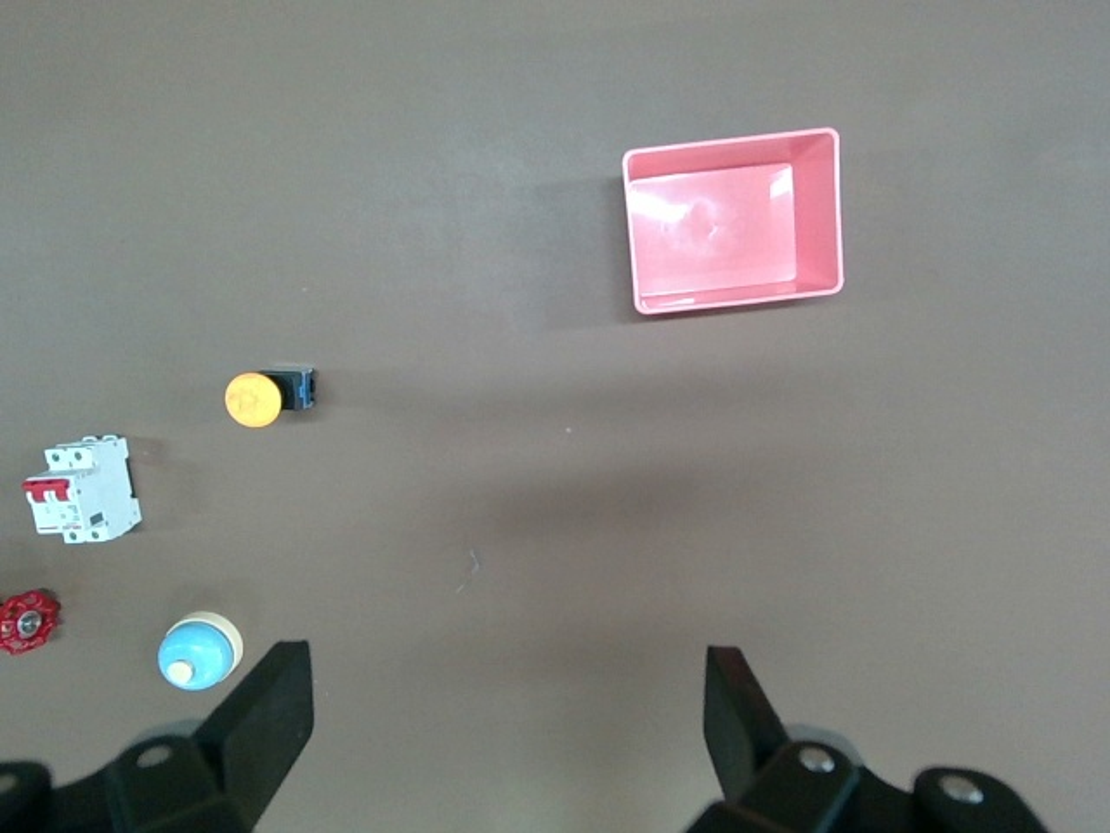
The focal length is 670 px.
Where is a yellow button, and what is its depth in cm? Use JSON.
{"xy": [252, 398], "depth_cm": 47.0}
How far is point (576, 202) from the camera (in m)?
0.520
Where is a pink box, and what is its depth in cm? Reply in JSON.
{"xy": [734, 217], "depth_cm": 52.2}
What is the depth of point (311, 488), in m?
0.563
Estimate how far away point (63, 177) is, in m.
0.514
